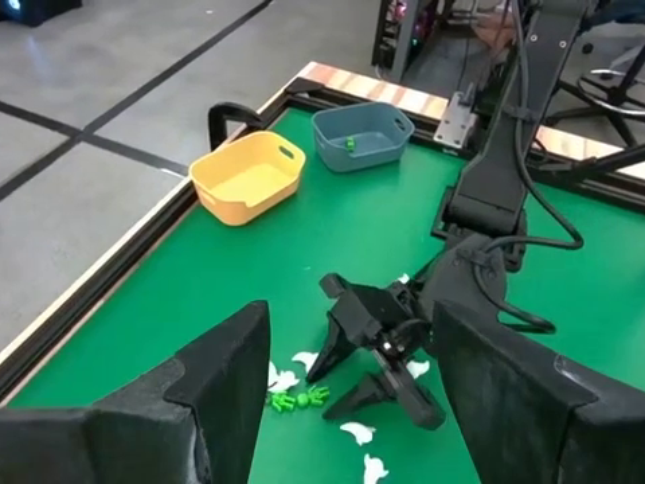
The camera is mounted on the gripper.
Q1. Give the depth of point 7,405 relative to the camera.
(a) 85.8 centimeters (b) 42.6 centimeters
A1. b

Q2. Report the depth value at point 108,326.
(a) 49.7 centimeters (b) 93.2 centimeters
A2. a

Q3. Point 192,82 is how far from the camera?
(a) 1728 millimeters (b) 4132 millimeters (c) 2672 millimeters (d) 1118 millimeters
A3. c

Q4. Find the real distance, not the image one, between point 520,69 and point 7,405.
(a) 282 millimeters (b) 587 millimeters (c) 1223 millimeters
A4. b

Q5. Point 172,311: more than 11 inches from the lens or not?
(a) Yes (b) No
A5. a

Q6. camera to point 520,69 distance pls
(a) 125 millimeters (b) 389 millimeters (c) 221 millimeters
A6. b

